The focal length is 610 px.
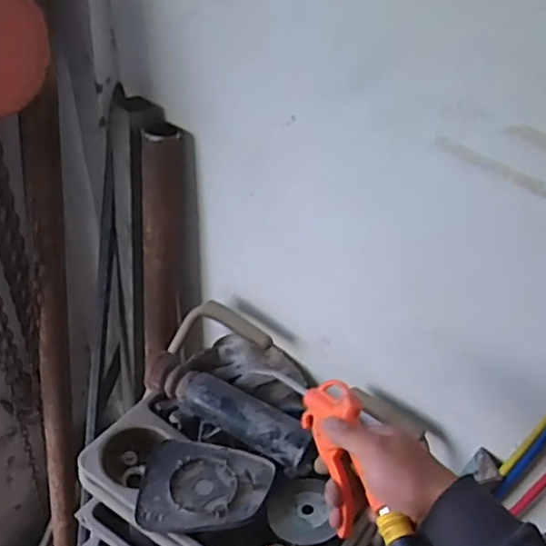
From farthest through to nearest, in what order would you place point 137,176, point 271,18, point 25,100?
point 137,176, point 25,100, point 271,18

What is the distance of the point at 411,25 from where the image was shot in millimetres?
569

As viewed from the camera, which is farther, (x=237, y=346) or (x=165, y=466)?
(x=237, y=346)

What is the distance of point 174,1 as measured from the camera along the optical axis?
71.2 cm

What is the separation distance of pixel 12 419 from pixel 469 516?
90.0cm

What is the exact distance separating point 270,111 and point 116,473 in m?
0.508

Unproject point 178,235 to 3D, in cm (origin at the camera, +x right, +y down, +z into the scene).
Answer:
(-13.2, -4.6, 88.6)

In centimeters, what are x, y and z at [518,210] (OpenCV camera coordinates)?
(22.9, -5.4, 57.4)

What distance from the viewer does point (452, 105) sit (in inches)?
22.46

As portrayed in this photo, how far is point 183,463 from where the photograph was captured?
0.770 metres

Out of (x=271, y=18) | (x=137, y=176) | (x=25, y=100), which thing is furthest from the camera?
(x=137, y=176)

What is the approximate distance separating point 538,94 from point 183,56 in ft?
1.309

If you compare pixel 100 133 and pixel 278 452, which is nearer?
pixel 278 452

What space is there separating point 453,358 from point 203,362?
1.222 ft

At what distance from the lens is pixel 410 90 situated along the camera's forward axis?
593 millimetres

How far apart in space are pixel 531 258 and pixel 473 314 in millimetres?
103

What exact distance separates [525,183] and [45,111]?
0.548 metres

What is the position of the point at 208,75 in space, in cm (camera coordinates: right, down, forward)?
(-7.1, -21.3, 73.1)

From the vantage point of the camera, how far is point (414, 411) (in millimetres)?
774

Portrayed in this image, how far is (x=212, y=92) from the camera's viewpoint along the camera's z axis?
0.740m

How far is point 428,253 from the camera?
0.673m

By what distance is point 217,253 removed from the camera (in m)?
0.873

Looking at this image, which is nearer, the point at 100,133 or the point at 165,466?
the point at 165,466
